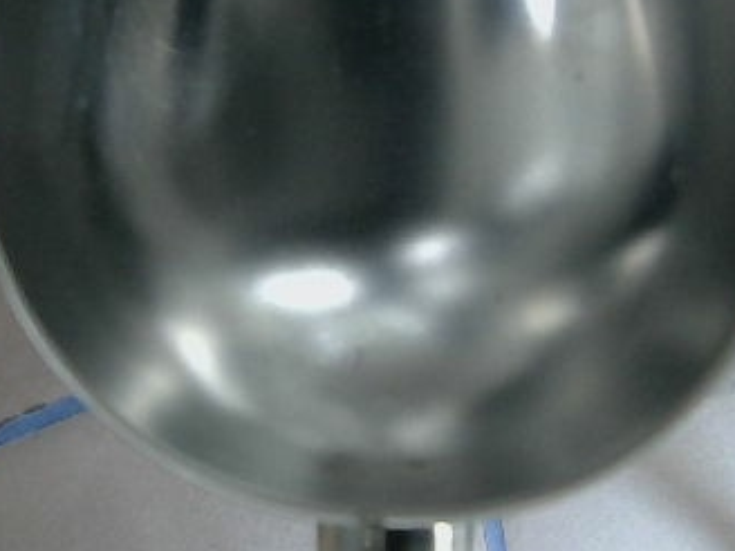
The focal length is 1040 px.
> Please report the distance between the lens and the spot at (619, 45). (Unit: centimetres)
Depth: 15 cm.
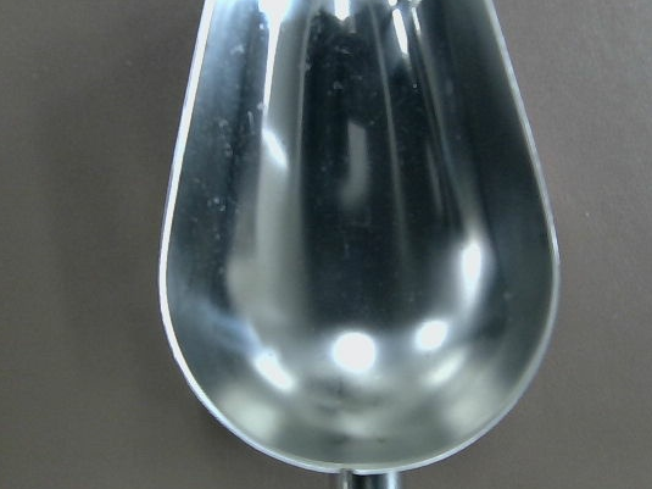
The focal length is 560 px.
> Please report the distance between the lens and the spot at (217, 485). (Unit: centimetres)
Depth: 18 cm.
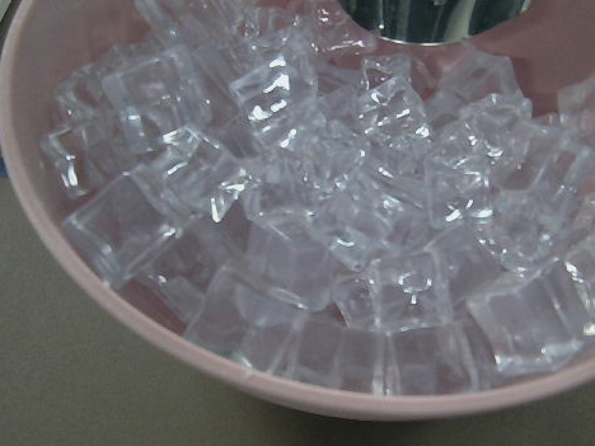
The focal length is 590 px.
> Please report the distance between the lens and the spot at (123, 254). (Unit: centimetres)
Depth: 15 cm.
